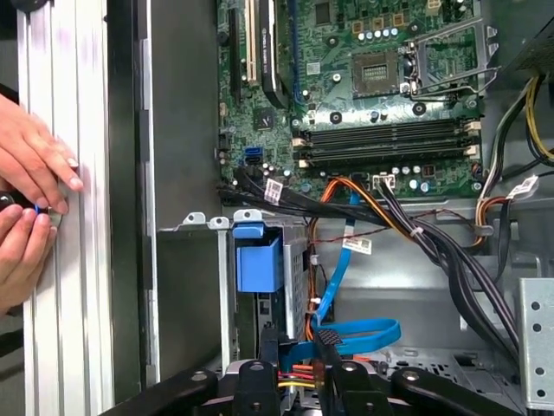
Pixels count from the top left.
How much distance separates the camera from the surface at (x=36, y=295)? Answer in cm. The surface at (x=36, y=295) sits about 43.9 cm away.
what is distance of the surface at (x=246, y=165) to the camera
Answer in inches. Depth: 13.8 in.
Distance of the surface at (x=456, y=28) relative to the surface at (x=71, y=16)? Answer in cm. Somewhere around 45.7 cm.
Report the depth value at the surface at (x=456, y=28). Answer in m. About 0.297 m.
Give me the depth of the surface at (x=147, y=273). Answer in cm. 20.4 cm, roughly.
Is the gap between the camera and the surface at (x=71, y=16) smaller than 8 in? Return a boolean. False
